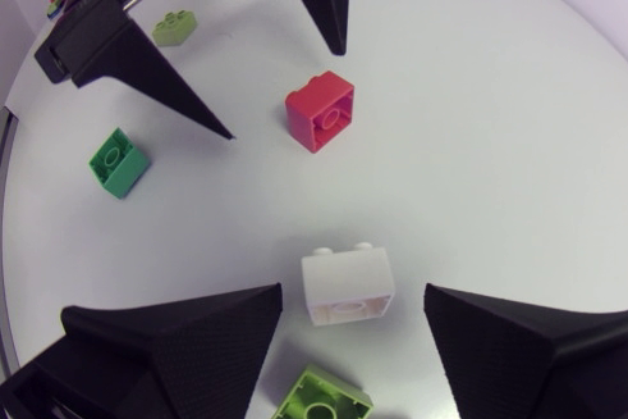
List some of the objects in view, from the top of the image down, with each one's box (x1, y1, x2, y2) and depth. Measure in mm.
teal green toy brick: [152, 10, 197, 46], 178 mm
red toy brick: [285, 70, 354, 152], 131 mm
teal green toy brick: [90, 128, 150, 199], 131 mm
white toy brick: [302, 242, 394, 325], 99 mm

